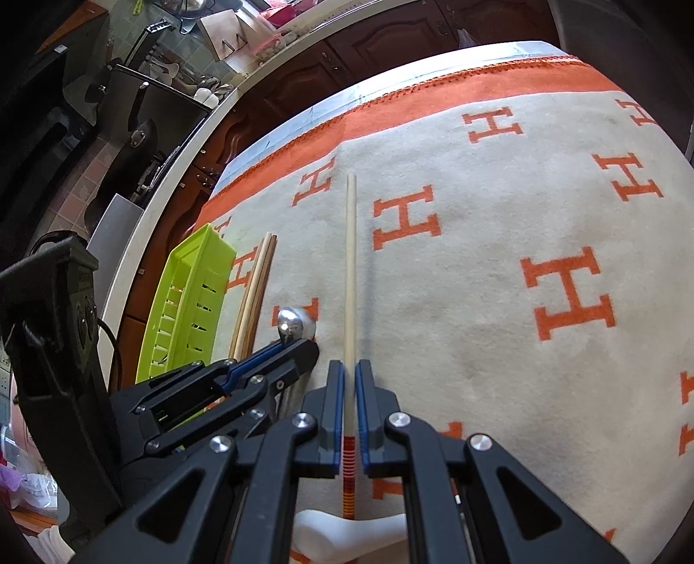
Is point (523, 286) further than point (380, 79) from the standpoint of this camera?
No

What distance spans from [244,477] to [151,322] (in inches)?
11.62

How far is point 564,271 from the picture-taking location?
0.101 m

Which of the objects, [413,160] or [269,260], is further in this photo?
[269,260]

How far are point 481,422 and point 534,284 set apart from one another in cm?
7.1

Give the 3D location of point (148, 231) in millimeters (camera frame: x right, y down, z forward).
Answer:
(-405, -138, 414)

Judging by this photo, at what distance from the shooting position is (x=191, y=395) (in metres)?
0.125

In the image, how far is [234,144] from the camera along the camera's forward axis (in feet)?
2.162

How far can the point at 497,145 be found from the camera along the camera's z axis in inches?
5.77

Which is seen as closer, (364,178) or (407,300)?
(407,300)

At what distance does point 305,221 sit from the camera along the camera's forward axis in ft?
0.737

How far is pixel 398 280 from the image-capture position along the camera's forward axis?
0.500ft

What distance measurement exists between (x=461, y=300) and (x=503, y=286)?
2.3cm

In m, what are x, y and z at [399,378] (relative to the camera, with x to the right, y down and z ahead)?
(0.026, 0.041, 0.130)

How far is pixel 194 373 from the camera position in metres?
0.134

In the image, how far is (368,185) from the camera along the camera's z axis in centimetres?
19.9

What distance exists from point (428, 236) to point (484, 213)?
0.125ft

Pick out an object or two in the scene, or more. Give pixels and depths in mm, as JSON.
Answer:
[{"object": "cream cloth", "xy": [477, 326], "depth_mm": 119}, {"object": "pale chopstick", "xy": [350, 260], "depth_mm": 146}]
